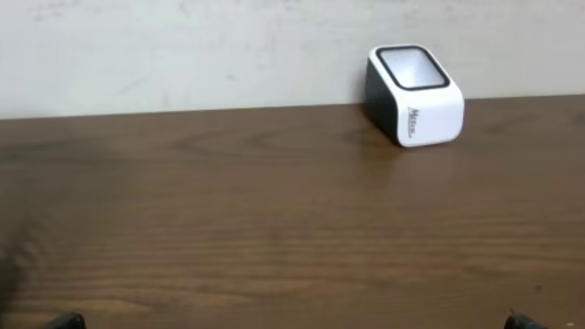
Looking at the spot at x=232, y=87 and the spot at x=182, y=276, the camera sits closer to the spot at x=182, y=276.
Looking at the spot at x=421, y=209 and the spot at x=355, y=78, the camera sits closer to the spot at x=421, y=209.
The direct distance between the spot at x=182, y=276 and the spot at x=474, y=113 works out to 45.7 cm.
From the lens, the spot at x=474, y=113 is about 60.9 cm away.
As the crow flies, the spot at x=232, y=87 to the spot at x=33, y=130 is 25.0 cm.
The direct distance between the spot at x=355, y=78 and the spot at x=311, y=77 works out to 6.1 cm.
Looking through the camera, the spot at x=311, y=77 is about 60.1 cm away.
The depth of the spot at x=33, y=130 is 54.1 cm.
